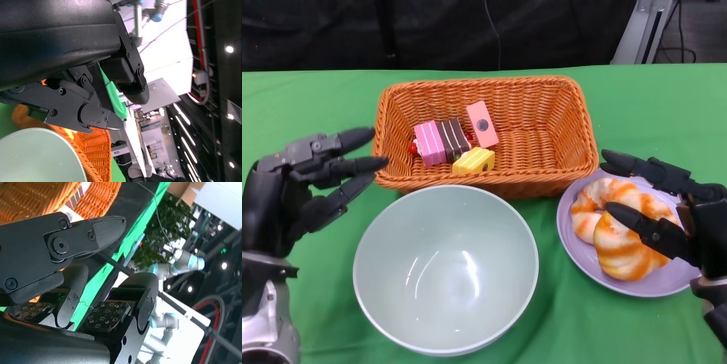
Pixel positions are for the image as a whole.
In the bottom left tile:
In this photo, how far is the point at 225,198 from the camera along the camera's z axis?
6.431 ft

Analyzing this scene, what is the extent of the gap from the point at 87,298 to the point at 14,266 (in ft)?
2.894

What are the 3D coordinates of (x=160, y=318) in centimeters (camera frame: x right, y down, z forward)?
(24.5, 28.6, 141.5)

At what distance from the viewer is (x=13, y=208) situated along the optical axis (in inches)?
9.85

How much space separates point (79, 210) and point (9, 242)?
36.8 centimetres

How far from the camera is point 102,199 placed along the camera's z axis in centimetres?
44.3

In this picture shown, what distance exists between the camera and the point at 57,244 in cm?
8.6

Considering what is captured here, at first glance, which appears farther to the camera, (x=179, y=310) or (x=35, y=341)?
(x=179, y=310)

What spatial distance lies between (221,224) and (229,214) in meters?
2.239

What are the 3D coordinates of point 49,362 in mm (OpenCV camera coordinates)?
(-19, 24, 60)

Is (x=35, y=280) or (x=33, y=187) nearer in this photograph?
(x=35, y=280)

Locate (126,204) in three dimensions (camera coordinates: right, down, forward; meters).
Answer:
(0.021, -0.275, 0.949)

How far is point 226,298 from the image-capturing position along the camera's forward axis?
302.2 centimetres

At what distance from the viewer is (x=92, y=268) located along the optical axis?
855 mm

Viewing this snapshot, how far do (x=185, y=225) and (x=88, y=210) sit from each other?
9.142 ft

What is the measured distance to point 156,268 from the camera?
143.5 cm

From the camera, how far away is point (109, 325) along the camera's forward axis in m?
0.105

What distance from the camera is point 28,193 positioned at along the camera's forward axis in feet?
0.862

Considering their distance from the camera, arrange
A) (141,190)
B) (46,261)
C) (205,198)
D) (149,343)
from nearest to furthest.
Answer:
1. (46,261)
2. (141,190)
3. (149,343)
4. (205,198)

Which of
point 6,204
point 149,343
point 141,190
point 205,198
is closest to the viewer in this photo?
point 6,204

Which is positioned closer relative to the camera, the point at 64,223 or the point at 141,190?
the point at 64,223

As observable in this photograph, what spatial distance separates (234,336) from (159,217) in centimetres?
164.9

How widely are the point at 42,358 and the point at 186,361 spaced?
1621 mm
